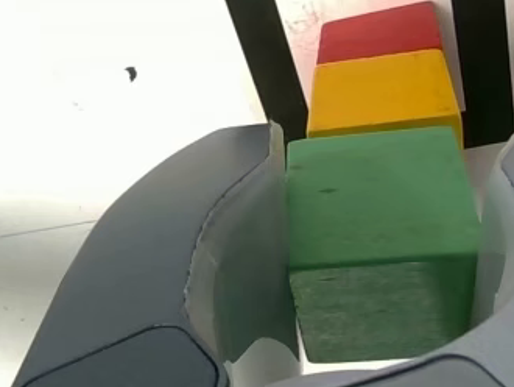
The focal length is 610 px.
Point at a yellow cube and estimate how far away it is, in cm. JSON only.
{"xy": [391, 92], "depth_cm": 16.5}
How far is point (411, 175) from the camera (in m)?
0.130
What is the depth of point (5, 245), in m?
0.316
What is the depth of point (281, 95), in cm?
24.7
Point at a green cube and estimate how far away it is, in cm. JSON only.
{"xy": [385, 227], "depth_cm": 12.0}
